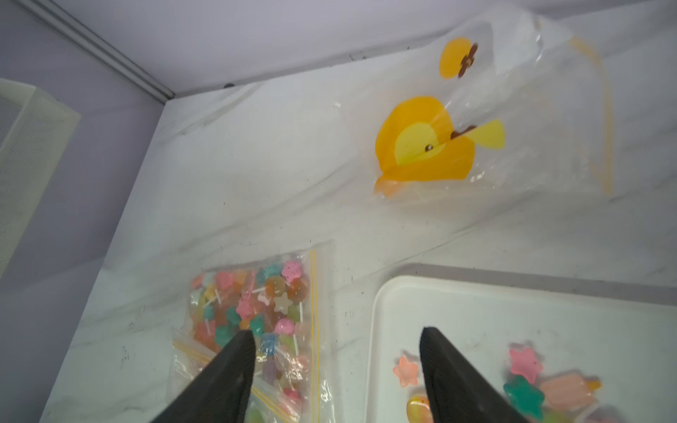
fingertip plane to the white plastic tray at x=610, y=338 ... 50 mm
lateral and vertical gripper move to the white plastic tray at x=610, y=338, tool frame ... 196 mm right, then 66 mm down
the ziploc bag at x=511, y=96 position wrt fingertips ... 184 mm right, then 74 mm up, then 208 mm forward
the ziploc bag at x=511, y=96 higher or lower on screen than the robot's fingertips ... higher
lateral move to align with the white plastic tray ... 196 mm right
